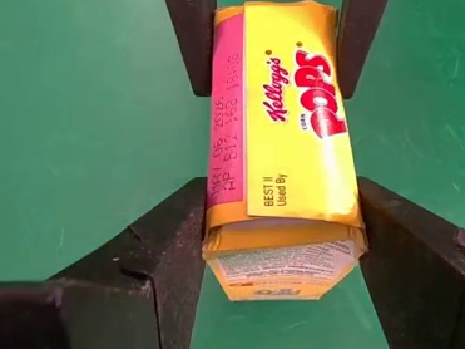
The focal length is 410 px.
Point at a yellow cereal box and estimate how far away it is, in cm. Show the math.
Location: (285, 245)
Endpoints: (210, 152), (350, 149)
Apparent span = √((350 - 210)² + (152 - 149)²) = 140 px
Physical span ≈ 3.4 cm
Depth = focal length · physical span / apparent span = 410 · 3.4 / 140 = 10.0 cm
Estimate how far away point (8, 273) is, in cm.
21.5
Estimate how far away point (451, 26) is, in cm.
30.2
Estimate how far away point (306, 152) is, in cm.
9.5
